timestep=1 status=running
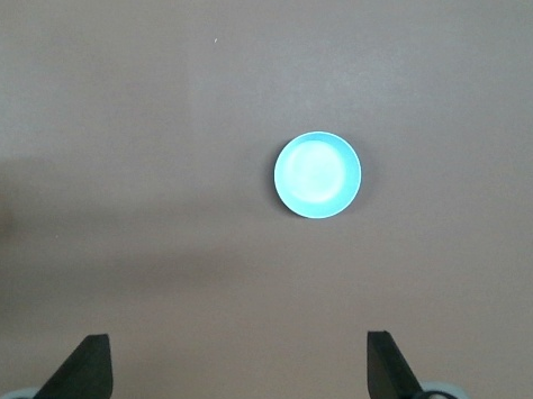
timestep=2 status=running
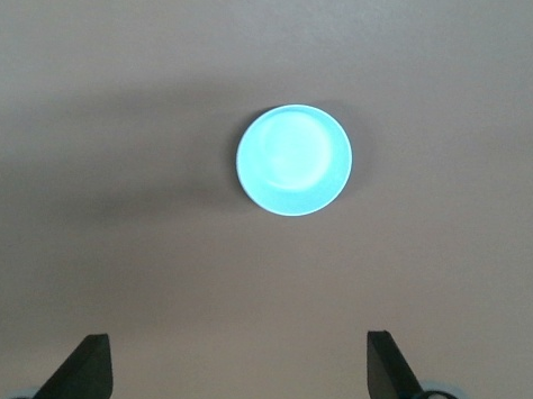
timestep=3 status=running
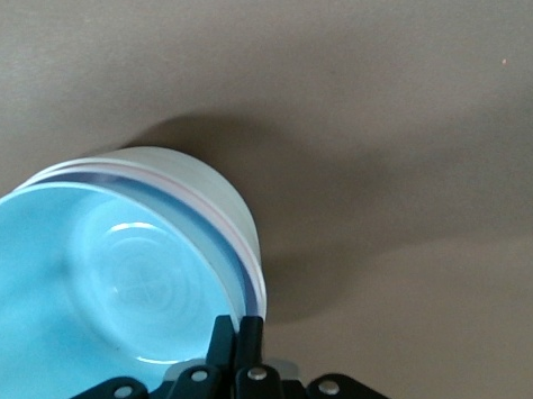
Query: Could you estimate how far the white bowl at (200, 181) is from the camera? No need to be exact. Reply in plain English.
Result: It's roughly 180 mm from the lens.
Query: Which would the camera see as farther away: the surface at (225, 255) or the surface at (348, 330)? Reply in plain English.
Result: My answer is the surface at (348, 330).
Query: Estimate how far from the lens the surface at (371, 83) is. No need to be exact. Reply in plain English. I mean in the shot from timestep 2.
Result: The camera is 472 mm from the surface at (371, 83).
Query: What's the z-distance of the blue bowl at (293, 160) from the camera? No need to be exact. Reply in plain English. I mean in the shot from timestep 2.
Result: 501 mm or so.
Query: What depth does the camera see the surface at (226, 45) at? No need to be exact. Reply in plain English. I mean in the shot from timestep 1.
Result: Roughly 606 mm from the viewpoint.
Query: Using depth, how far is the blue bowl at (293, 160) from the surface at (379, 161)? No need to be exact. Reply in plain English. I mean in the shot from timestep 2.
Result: The distance is about 101 mm.
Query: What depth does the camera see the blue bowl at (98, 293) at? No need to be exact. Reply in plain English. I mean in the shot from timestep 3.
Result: Close to 216 mm.
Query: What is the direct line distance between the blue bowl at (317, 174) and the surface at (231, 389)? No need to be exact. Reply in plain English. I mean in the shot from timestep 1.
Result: About 363 mm.
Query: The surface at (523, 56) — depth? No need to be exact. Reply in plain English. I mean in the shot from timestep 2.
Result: Somewhere near 465 mm.
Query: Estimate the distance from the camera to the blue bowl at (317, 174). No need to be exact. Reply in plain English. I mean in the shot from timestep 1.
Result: It's roughly 638 mm from the lens.
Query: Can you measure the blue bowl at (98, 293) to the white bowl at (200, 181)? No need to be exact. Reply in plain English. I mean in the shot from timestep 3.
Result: That's roughly 85 mm.
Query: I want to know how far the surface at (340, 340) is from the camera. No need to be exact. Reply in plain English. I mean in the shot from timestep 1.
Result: Close to 680 mm.
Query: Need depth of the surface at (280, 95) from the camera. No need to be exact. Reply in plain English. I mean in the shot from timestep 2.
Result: Its depth is about 474 mm.
